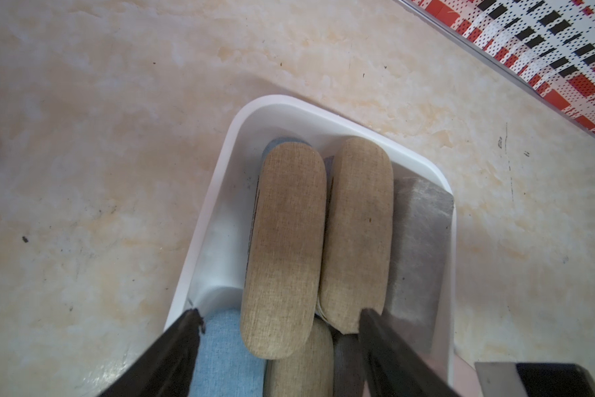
[request] For a student exercise: find the displacement, in the gripper frame, from the fingertips to the white tub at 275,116. Give it in cm. A rough figure will do.
[reply] left by 0 centimeters; up by 5 centimeters; forward by 15 centimeters
[request] How far from the camera would you say the rounded tan fabric case at 286,239 is (cm)? A rough figure will do.
[reply] roughly 17 centimeters
